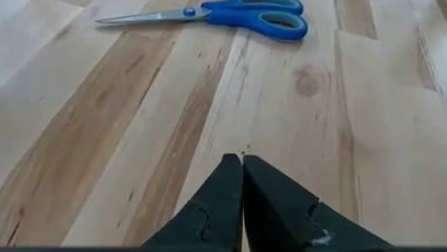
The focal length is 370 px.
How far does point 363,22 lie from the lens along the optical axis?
37.7cm

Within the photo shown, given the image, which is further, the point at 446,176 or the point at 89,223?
the point at 446,176

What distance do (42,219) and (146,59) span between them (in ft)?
0.464

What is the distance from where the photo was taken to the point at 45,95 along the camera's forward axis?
0.763 feet

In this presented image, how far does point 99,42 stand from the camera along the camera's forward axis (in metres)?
0.281

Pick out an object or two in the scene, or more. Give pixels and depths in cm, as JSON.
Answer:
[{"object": "scissors", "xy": [224, 14], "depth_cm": 32.4}]

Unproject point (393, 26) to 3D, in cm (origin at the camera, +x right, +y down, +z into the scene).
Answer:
(17.7, -10.4, 38.2)

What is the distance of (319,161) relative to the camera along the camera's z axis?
233 millimetres

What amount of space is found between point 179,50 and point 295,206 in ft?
0.769

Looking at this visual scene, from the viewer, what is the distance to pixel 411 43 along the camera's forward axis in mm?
362

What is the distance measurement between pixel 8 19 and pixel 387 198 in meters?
0.302

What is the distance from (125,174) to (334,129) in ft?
0.467

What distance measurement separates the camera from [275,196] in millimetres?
79

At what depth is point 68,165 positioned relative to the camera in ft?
0.658

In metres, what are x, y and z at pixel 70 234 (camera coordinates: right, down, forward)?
(-0.072, 0.051, 0.174)

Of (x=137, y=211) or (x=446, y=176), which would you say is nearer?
(x=137, y=211)

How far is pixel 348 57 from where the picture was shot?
32.4 centimetres

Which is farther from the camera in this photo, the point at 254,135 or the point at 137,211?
the point at 254,135
